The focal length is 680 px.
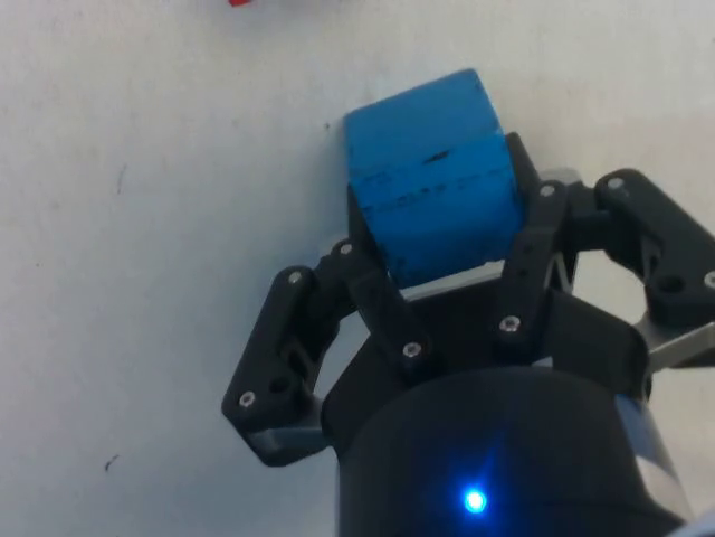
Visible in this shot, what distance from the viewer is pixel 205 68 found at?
0.24 meters

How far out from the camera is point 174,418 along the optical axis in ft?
1.13

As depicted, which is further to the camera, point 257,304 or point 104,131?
point 257,304

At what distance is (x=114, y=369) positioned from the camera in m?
0.32

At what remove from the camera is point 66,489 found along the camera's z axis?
37.4 cm

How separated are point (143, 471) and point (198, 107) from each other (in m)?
0.21

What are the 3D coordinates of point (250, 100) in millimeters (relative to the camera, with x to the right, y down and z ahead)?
(-39, -65, 246)

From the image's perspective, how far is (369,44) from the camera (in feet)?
0.78

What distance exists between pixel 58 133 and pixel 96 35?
0.04 metres

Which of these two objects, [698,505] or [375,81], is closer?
[375,81]

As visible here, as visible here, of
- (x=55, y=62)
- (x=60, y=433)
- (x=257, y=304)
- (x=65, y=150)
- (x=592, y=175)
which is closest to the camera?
(x=55, y=62)

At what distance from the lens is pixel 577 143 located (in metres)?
0.27

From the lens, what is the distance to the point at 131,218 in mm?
273

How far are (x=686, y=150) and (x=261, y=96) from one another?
167 millimetres

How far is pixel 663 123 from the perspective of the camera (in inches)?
10.34

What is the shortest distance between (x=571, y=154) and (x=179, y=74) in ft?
0.49

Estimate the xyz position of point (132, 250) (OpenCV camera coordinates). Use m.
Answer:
(-0.094, -0.013, 0.282)

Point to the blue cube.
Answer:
[432, 177]
